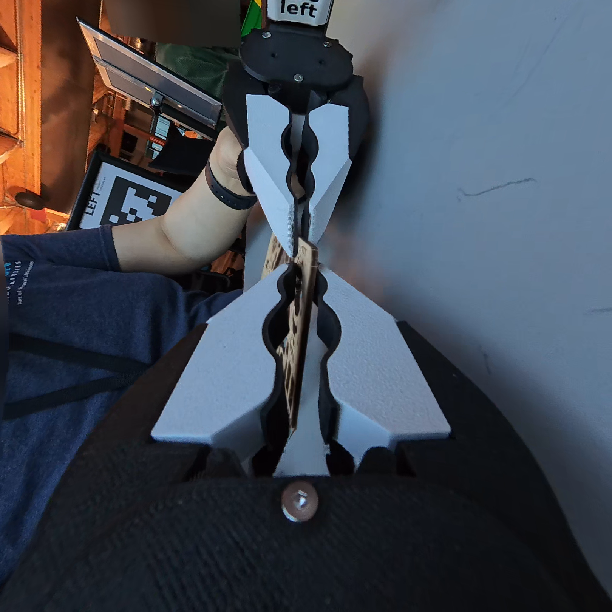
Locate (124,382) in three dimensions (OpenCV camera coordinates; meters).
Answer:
(-0.184, 0.075, 0.312)

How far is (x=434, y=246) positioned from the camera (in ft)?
0.422

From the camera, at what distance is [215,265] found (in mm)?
2641

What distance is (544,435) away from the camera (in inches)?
3.19

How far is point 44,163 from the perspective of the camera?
4.671 metres

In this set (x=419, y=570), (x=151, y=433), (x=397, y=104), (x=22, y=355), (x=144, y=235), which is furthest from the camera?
(x=144, y=235)

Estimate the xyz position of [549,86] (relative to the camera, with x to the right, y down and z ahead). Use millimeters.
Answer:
(83, -76, 100)

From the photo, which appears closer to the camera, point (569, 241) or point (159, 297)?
point (569, 241)

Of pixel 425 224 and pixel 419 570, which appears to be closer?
pixel 419 570

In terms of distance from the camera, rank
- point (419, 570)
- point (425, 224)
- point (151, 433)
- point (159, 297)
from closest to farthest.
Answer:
point (419, 570) → point (151, 433) → point (425, 224) → point (159, 297)

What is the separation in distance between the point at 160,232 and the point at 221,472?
0.436m

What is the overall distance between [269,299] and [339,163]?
0.337ft

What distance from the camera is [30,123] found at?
421.5 centimetres

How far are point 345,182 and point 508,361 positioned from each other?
0.165 meters

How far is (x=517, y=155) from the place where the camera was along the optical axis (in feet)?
0.345

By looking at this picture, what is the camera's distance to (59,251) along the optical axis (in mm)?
376

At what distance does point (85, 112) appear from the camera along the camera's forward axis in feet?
14.488

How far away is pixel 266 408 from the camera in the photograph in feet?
0.234

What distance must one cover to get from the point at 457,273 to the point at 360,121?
12.2cm

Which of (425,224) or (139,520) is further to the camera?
(425,224)

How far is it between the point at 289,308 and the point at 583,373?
0.341 ft

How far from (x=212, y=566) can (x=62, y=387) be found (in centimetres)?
33.8

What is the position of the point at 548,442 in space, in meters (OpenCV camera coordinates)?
(0.062, 0.034, 0.080)
